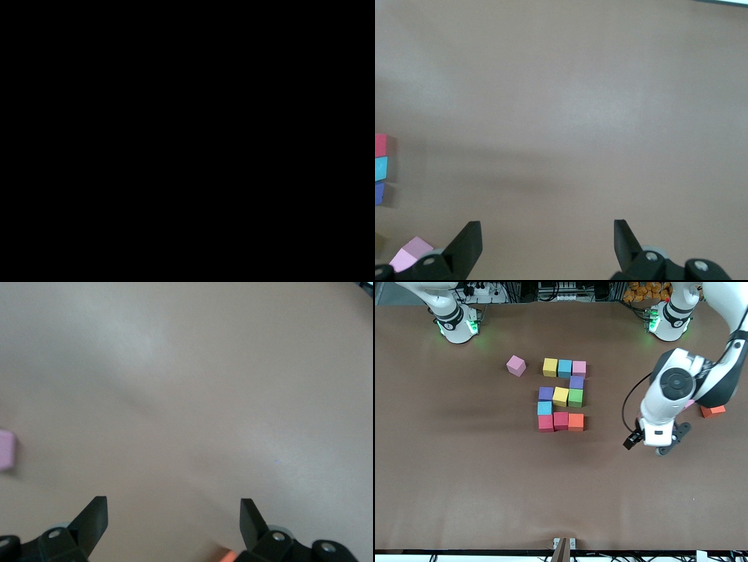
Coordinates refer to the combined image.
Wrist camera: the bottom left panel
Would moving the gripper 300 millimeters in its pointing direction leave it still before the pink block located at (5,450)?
nope
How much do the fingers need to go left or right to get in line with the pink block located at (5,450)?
304 millimeters to the left
